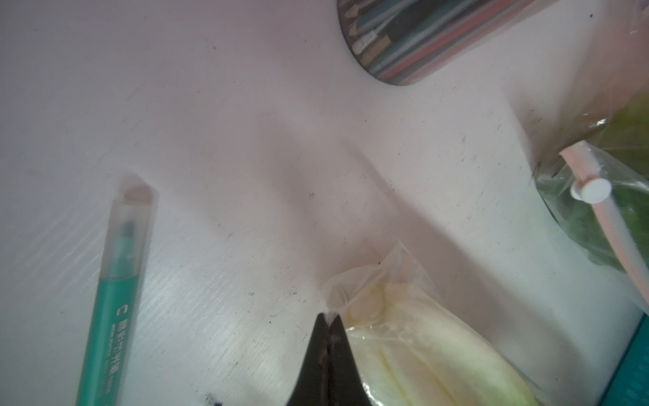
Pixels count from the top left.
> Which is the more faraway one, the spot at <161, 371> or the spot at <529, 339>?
spot at <529, 339>
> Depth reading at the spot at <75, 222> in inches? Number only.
4.4
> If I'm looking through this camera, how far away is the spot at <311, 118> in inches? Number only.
5.6
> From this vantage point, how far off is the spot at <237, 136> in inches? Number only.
5.1
